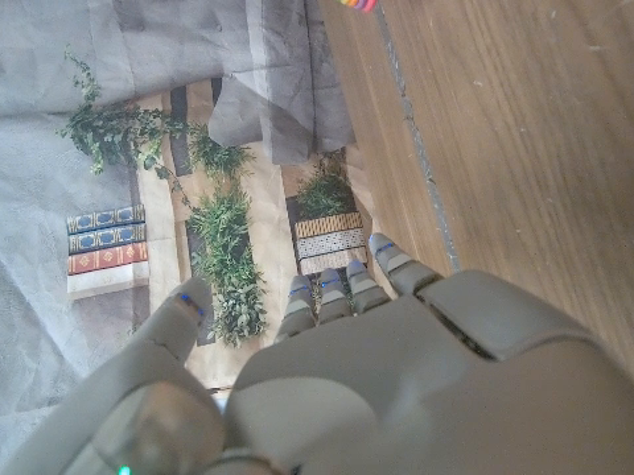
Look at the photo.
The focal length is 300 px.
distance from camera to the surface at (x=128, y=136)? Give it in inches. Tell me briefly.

In this image, the depth of the surface at (x=128, y=136) is roughly 21.5 inches.

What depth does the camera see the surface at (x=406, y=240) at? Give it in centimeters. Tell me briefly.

From the lens, the surface at (x=406, y=240) is about 39.1 centimeters away.

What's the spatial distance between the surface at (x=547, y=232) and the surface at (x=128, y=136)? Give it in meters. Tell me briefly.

The Euclidean distance from the surface at (x=547, y=232) to the surface at (x=128, y=136) measures 0.628 meters.

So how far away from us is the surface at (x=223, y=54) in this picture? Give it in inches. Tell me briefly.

From the lens, the surface at (x=223, y=54) is about 23.6 inches away.

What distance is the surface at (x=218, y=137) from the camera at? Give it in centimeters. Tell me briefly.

Seen from the camera, the surface at (x=218, y=137) lies at a depth of 54.2 centimeters.

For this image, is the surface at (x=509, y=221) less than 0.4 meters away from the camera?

yep

